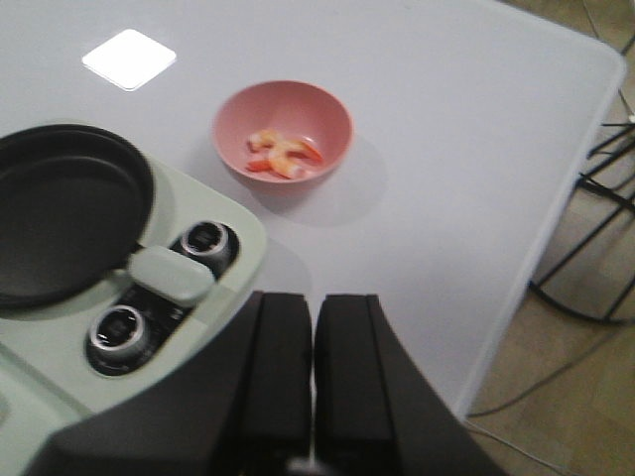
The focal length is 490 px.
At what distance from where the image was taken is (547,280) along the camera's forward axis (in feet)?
4.243

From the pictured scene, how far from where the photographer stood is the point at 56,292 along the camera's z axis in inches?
13.25

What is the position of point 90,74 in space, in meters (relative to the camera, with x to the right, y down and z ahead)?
(-0.265, -0.165, 0.572)

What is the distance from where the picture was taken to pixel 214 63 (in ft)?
1.948

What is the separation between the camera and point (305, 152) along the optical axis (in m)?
0.501

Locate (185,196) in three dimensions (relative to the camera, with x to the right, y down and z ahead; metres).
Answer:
(-0.111, -0.016, 0.407)

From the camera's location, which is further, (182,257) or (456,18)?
(456,18)

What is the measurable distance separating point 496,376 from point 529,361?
0.316 ft

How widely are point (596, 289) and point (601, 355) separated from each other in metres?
0.186

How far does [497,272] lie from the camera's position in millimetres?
452

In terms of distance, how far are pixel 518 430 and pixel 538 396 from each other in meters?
0.102

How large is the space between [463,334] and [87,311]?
0.974 ft

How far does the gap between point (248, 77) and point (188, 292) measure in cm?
34.5

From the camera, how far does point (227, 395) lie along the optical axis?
0.074 metres

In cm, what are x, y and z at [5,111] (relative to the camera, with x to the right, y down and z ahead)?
(-34.0, -11.3, 53.2)

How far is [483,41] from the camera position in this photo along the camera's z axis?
2.122 feet

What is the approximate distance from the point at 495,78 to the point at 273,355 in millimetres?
596

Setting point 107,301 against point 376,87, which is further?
point 376,87

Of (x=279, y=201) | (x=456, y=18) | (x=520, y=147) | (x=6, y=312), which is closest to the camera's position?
(x=6, y=312)

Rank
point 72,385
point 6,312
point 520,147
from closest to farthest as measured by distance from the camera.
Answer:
point 72,385, point 6,312, point 520,147

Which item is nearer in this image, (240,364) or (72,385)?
(240,364)

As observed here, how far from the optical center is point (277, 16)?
0.655m

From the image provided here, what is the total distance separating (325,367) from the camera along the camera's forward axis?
0.287 ft
